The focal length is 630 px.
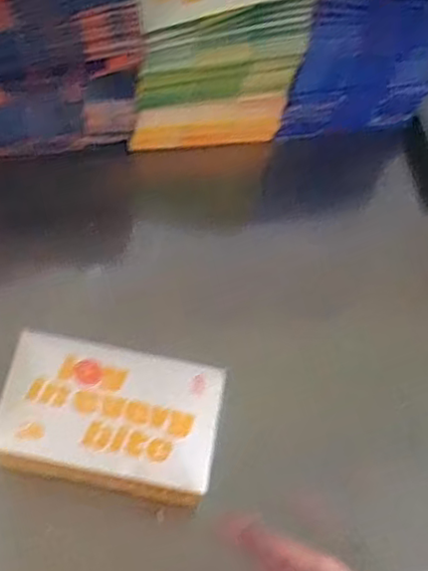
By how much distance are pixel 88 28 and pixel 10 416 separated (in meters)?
0.36

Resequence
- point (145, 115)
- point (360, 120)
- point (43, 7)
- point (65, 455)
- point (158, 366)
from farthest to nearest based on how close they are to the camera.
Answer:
1. point (360, 120)
2. point (145, 115)
3. point (43, 7)
4. point (158, 366)
5. point (65, 455)

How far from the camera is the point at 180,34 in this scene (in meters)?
0.62

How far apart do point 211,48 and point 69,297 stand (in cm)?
27.8

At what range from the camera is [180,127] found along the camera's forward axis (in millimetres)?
713

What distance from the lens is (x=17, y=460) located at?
46.1 centimetres

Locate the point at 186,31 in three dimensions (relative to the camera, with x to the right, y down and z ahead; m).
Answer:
(-0.029, -0.231, 0.622)

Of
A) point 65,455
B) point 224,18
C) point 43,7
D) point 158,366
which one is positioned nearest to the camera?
point 65,455

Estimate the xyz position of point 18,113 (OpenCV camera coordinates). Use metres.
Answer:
(-0.202, -0.173, 0.654)

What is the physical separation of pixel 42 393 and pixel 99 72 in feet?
1.07

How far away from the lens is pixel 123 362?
1.659 ft

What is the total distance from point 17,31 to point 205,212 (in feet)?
1.08

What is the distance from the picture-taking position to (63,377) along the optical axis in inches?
19.34

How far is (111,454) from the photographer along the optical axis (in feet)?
1.54

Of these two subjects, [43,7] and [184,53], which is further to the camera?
[184,53]

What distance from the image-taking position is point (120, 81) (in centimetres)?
64.6

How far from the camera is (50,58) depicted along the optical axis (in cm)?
61.2

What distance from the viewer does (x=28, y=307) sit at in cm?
61.5

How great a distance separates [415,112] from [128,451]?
0.53m

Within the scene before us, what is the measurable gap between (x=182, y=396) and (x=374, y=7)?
1.339 feet

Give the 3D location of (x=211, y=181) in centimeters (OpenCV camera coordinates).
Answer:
(-0.6, -12.6, 81.4)

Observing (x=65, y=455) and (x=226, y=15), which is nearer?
(x=65, y=455)

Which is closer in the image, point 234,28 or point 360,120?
point 234,28
